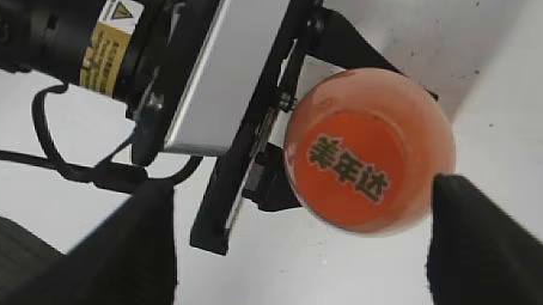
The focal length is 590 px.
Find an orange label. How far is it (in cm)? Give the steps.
Pixel: (351, 156)
Edge pixels: (324, 217), (375, 115)
Size in pixels = √((375 − 324)² + (217 − 115)²) = 114 px
Actual size ≈ 2.9 cm
Distance = focal length × actual size ÷ size in pixels = 590 × 2.9 ÷ 114 = 15.0 cm
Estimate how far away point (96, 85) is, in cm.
25.8
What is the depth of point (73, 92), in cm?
43.7
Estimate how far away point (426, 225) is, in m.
0.383
